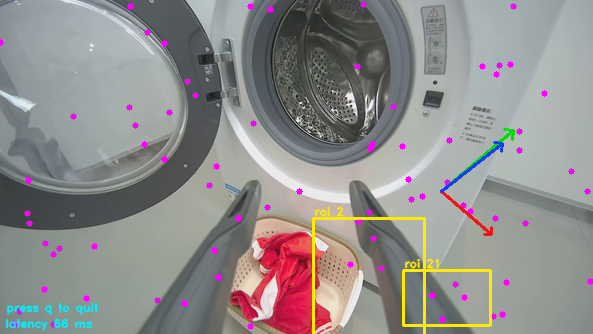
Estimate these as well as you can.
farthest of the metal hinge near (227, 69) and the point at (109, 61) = The metal hinge near (227, 69).
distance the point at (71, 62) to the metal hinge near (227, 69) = 0.26 m.
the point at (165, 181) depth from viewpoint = 0.46 m.
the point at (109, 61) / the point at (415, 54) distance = 0.45 m.
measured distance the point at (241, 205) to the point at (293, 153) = 0.41 m.
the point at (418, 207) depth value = 0.38 m.
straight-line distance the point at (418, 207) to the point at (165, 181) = 0.48 m.
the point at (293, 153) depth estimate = 0.50 m.
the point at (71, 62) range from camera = 0.31 m.
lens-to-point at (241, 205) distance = 0.10 m.
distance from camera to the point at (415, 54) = 0.30 m.
